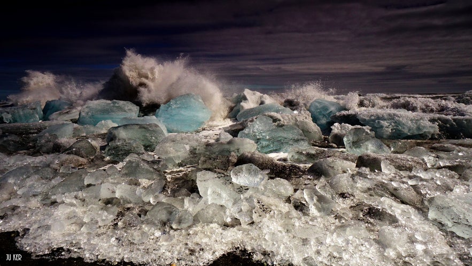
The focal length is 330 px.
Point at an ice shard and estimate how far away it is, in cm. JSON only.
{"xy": [273, 136], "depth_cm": 465.6}
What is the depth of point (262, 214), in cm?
270.3
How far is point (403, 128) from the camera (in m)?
5.293
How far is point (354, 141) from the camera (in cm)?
436.7
